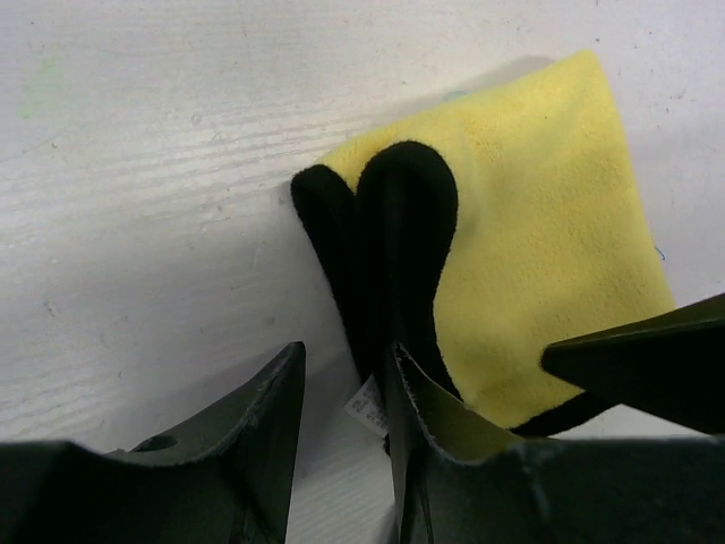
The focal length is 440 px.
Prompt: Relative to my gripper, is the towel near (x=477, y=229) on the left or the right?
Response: Right

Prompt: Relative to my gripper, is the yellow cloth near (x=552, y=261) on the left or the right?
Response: Right

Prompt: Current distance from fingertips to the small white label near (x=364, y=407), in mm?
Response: 31 mm

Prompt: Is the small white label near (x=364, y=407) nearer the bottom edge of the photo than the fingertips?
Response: Yes

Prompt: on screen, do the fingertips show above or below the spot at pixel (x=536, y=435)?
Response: Above

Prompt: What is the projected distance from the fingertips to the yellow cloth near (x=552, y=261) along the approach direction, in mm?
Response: 43 mm

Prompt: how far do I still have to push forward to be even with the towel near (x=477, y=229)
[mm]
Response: 41 mm

